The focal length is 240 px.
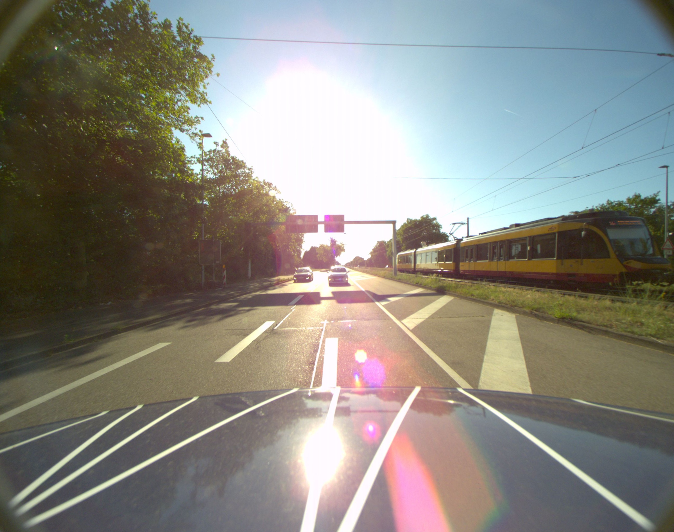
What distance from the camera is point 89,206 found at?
24.5ft

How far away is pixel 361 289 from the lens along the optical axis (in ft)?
56.8

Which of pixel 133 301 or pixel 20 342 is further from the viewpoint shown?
pixel 133 301

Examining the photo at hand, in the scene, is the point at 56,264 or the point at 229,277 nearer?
the point at 56,264

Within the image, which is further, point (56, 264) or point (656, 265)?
point (656, 265)

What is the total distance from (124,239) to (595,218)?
68.2ft

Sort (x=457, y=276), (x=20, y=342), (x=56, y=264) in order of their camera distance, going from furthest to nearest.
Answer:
(x=457, y=276) > (x=56, y=264) > (x=20, y=342)

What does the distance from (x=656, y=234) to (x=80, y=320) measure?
2066cm

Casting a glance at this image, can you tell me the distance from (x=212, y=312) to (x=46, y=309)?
5.39 meters

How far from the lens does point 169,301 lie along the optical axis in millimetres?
11162

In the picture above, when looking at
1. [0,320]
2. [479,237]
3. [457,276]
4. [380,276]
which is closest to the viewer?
[0,320]

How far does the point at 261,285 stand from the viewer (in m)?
19.6

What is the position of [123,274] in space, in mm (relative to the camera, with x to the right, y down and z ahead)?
(-10017, 277, 11056)

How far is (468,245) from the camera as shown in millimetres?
19970

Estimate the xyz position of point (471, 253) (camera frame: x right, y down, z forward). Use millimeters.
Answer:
(10938, -1213, 19375)

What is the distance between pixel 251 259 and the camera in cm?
3159

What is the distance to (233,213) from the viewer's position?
18.2 m

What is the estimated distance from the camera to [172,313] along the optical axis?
8.52 m

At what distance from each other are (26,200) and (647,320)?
1680 centimetres

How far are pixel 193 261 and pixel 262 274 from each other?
13.0 m

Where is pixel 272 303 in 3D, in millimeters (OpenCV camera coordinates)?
(-3049, 1620, 10919)

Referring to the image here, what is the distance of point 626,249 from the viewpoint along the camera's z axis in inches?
406

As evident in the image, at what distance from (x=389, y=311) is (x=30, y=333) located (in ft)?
32.8
